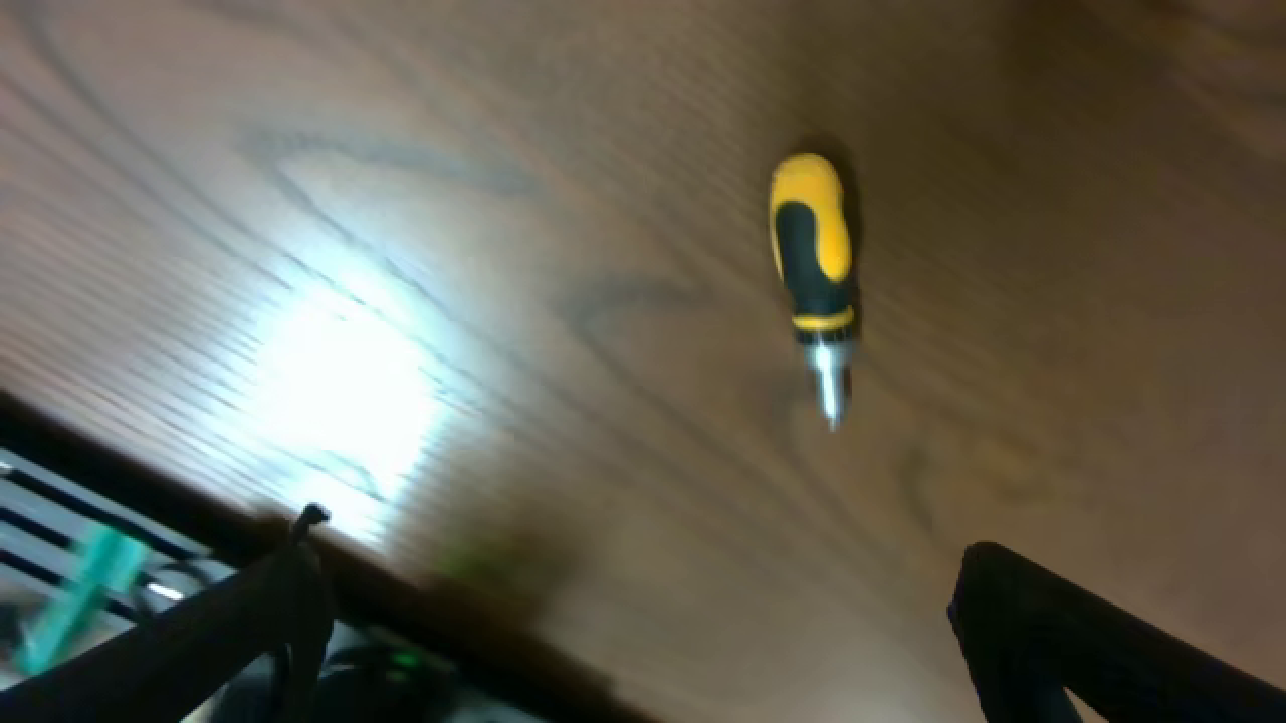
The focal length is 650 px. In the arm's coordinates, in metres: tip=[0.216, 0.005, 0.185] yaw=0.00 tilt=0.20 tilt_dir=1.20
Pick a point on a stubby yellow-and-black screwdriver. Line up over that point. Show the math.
Stubby yellow-and-black screwdriver: pixel (806, 197)
Spot straight below the gripper: (606, 332)
Gap right in the picture ≈ 0.074 m
Gap up in the picture ≈ 0.058 m
Picture right, in the arm's axes = (cos(yaw), sin(yaw)) = (cos(0.00), sin(0.00)) = (1.000, 0.000)
Picture up, in the arm's axes = (-sin(yaw), cos(yaw)) = (0.000, 1.000)
Move = gap right × picture right + gap up × picture up = 0.074 × (1.000, 0.000) + 0.058 × (0.000, 1.000) = (0.074, 0.058) m
New position = tip + move = (0.216, 0.005) + (0.074, 0.058) = (0.290, 0.063) m
Length of the move = √(0.074² + 0.058²) = 0.094 m
Already lined up (within 0.02 m)? 0.094 ≥ 0.02, so no
